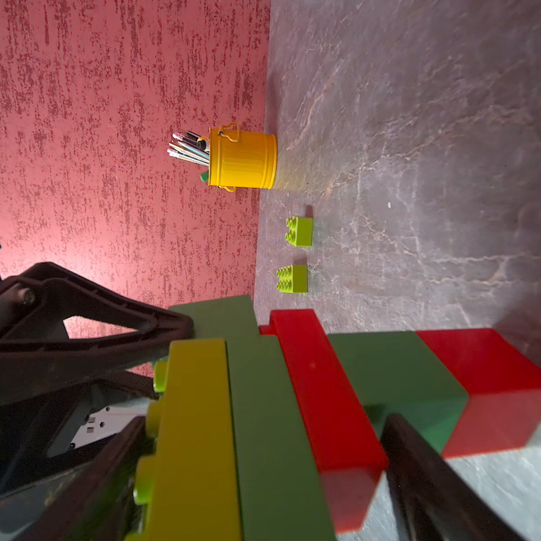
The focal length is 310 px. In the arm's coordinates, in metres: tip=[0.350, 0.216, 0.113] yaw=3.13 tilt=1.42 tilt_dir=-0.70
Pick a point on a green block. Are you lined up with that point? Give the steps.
Green block: at (401, 379)
Spot straight below the gripper: (464, 425)
Offset right in the picture ≈ 0.004 m
Offset up in the picture ≈ 0.015 m
Picture right, in the arm's axes = (cos(yaw), sin(yaw)) = (cos(3.13), sin(3.13)) = (-1.000, 0.012)
Picture up, in the arm's axes = (-sin(yaw), cos(yaw)) = (-0.012, -1.000)
Move = offset right × picture right + offset up × picture up = 0.004 × (-1.000, 0.012) + 0.015 × (-0.012, -1.000) = (-0.004, -0.015) m
Target = tip + move = (0.350, 0.216) + (-0.004, -0.015) = (0.346, 0.201) m
Distance to move = √((-0.004)² + (-0.015)²) = 0.016 m
Lined up (within 0.02 m)? 0.016 < 0.02, so yes
